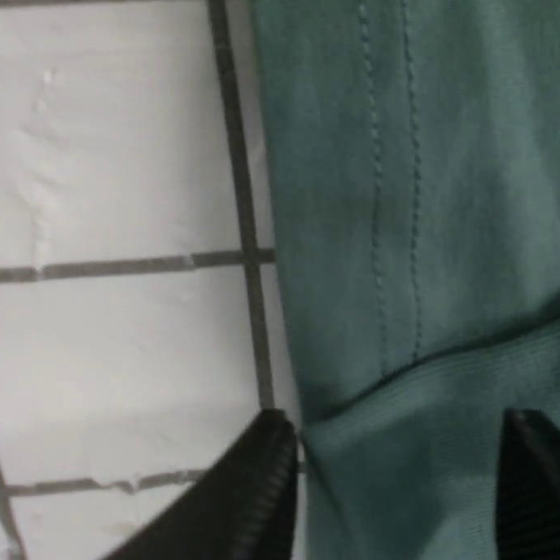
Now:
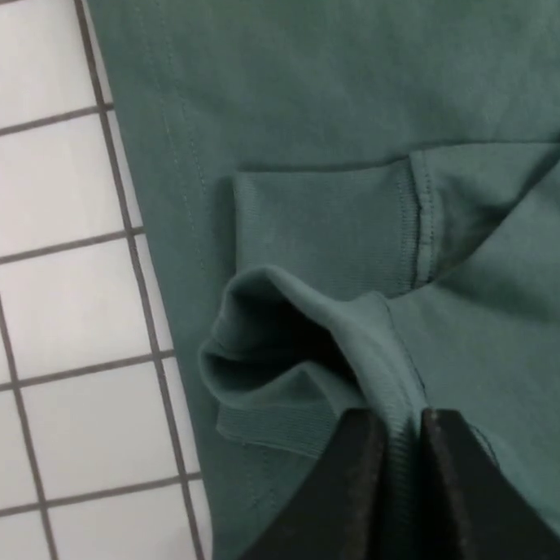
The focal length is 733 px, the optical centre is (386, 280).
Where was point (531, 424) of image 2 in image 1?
out of view
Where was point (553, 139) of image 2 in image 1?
out of view
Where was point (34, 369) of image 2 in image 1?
out of view
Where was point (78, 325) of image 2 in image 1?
out of view
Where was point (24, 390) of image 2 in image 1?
out of view
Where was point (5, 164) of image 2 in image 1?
out of view
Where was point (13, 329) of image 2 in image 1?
out of view
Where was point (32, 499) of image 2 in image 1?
out of view
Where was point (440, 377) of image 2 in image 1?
out of view
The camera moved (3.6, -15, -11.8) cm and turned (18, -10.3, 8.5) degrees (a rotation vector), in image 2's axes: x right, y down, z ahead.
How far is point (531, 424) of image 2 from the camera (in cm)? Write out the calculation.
Match in image 1: out of view, so can't triangulate
Estimated depth ≈ 22.5 cm
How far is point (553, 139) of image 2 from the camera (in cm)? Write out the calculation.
Match in image 1: out of view, so can't triangulate
Estimated depth ≈ 22.1 cm
